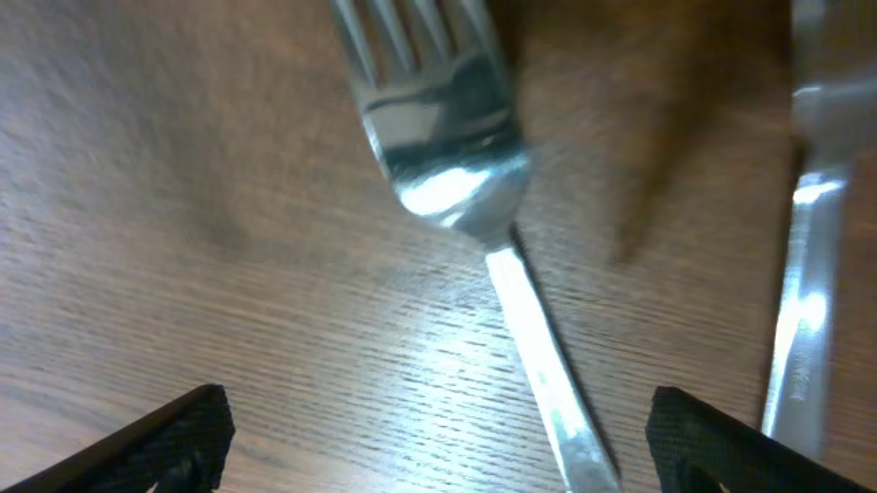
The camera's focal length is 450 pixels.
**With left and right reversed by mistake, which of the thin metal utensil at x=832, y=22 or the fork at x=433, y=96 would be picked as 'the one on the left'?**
the thin metal utensil

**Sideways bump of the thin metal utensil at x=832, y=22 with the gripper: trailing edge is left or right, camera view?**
left

